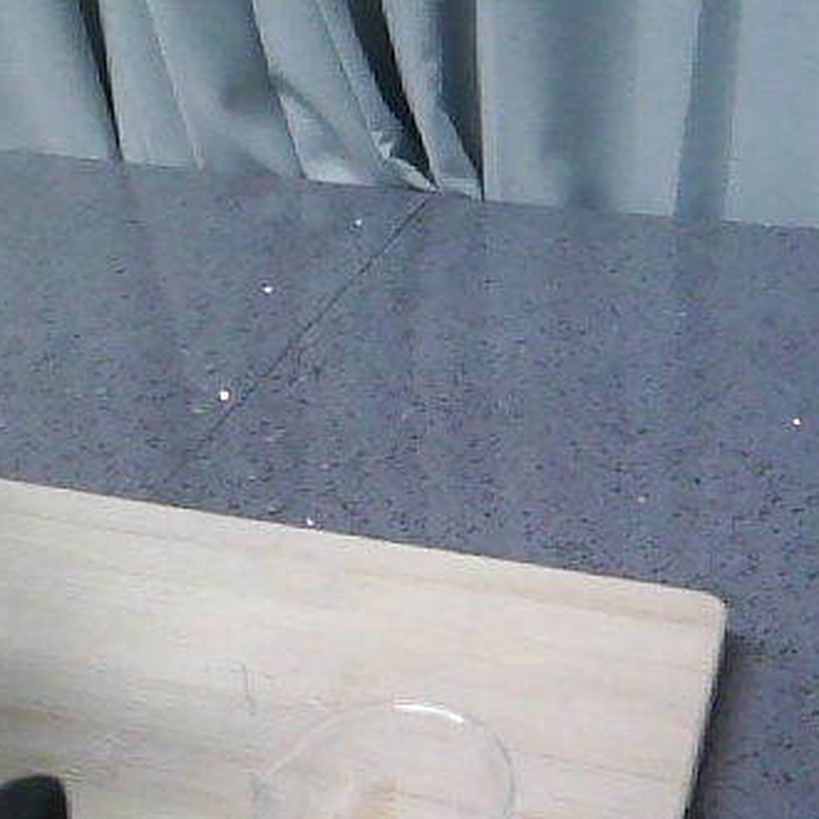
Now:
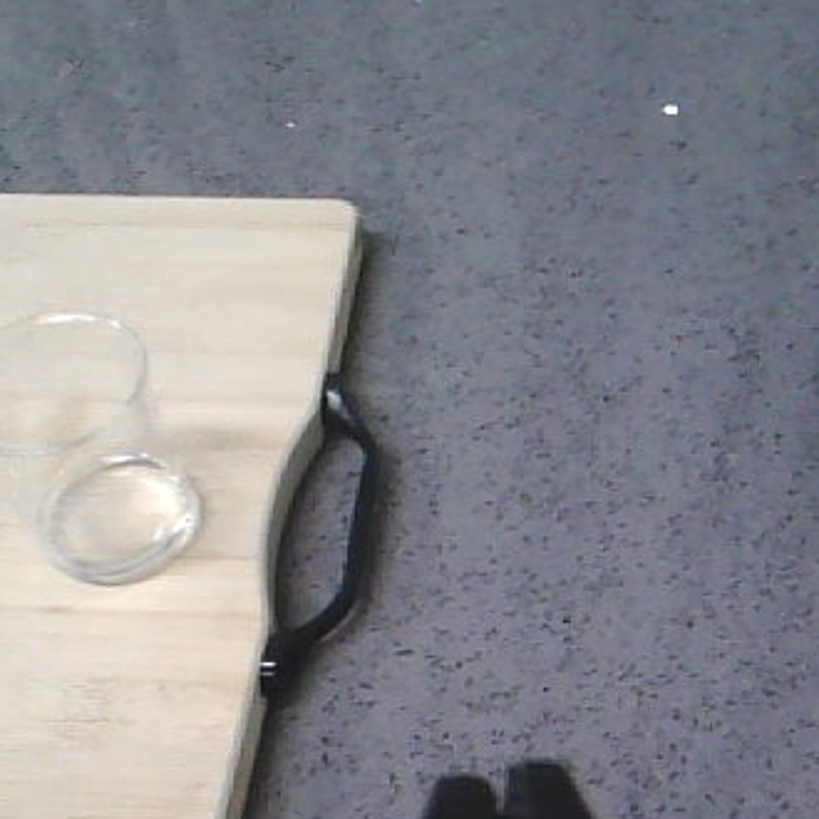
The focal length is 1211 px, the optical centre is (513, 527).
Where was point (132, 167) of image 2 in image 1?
[466, 521]
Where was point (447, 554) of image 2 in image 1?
out of view
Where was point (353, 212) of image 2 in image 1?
[721, 608]
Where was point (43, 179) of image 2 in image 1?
[370, 521]
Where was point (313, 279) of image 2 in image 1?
[675, 683]
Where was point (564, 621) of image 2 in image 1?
out of view
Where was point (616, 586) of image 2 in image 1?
out of view
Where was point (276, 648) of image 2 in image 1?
out of view
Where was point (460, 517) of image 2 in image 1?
out of view
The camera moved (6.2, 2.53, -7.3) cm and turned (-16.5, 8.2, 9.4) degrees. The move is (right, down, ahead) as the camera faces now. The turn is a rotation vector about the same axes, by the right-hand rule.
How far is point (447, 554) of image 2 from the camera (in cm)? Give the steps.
In image 1: out of view, so can't triangulate
Estimated depth ≈ 36.1 cm
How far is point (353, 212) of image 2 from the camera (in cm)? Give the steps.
In image 1: (721, 608)
Lens distortion: small
Without the rotation = (721, 608) rotated by (16.5, -8.2, -9.4) degrees = (530, 235)
Parallax in x = 530 − 353 = 177 px
Pixels from centre = 530 − 513 = 17 px
Depth = (focal length × move right − pixels from centre × move ahead) / parallax = (1211 × 6.2 − 17 × (-7.3)) / 177 = (7508.2 − (-124.1)) / 177 = 7632.3 / 177 = 43.1 cm
